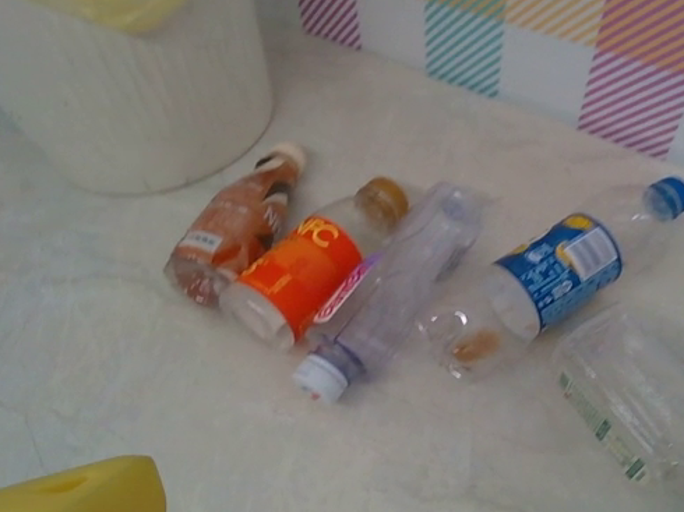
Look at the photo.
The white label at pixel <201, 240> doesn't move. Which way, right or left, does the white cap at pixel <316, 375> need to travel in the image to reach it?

left

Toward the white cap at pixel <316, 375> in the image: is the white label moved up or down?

down

